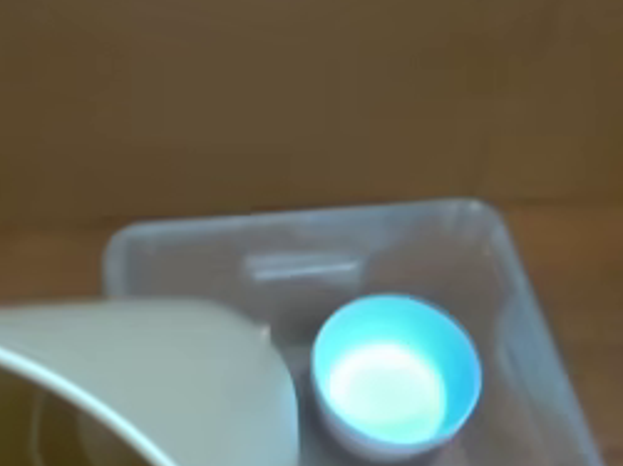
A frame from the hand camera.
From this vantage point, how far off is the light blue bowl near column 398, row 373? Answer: About 618 mm from the camera.
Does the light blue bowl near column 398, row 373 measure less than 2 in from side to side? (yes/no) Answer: no
